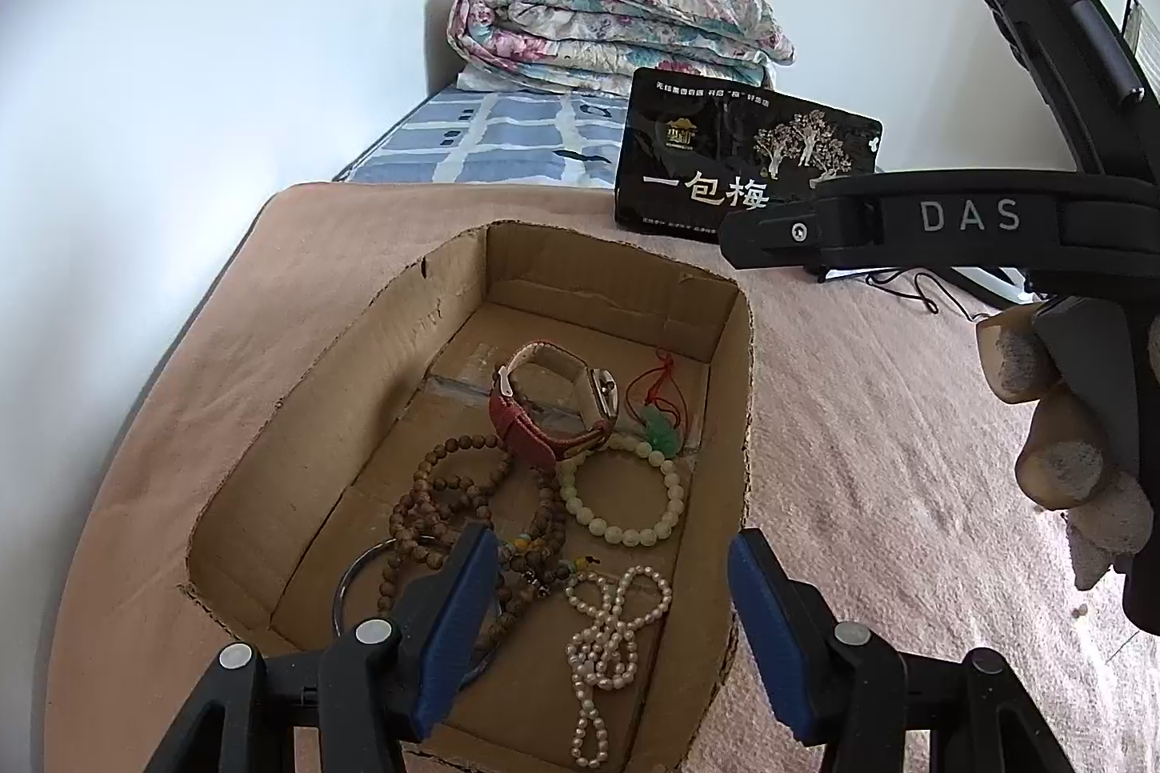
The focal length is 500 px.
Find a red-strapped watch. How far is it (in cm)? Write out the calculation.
Pixel: (542, 449)
Opposite edges: (494, 379), (607, 437)
Span in pixels = sqrt((607 - 494)^2 + (437 - 379)^2) = 127 px
True span ≈ 5.7 cm
Distance from the camera = focal length * true span / span in pixels = 500 * 5.7 / 127 = 22.4 cm
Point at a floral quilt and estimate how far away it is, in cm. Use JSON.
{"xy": [534, 26], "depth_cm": 76.4}
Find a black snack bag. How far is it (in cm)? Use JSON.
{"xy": [707, 149], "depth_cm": 37.1}
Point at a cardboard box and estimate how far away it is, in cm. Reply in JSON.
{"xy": [405, 380], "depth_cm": 24.6}
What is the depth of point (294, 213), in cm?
36.8
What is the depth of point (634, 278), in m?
0.29
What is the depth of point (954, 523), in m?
0.24
